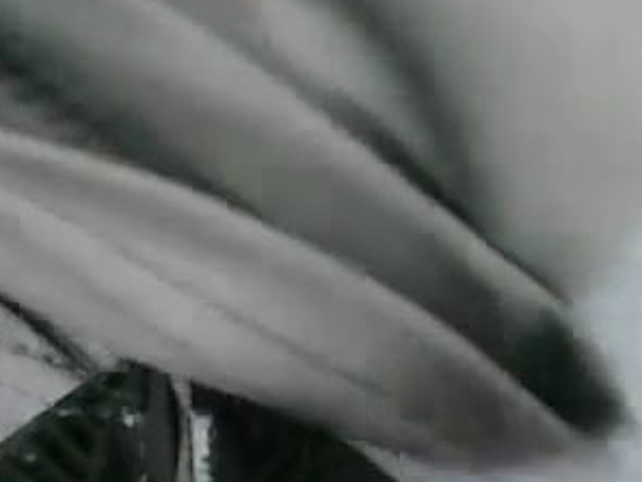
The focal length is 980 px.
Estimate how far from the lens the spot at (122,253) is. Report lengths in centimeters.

Approximately 11.8 cm

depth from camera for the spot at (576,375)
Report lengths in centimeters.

Approximately 12.1 cm

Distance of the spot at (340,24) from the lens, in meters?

Approximately 0.106 m

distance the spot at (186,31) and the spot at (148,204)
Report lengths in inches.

Approximately 0.8 in

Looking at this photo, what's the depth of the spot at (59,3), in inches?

Approximately 4.1 in

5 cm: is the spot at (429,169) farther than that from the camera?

Yes

